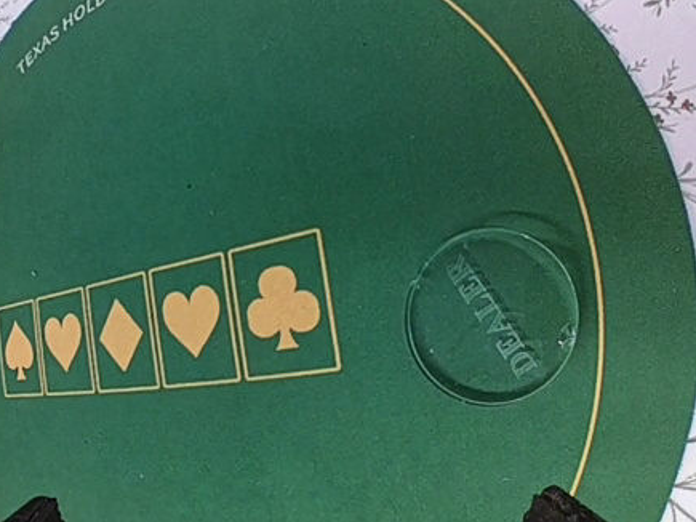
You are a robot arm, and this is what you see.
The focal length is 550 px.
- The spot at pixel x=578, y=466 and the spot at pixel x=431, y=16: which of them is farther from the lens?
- the spot at pixel x=431, y=16
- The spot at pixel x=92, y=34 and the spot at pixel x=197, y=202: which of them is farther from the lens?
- the spot at pixel x=92, y=34
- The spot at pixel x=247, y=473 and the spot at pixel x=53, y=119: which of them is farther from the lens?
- the spot at pixel x=53, y=119
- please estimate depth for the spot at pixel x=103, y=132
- around 0.259 m
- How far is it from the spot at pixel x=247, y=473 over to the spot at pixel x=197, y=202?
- around 0.119 m
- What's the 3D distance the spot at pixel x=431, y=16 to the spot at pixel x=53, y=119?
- around 0.218 m
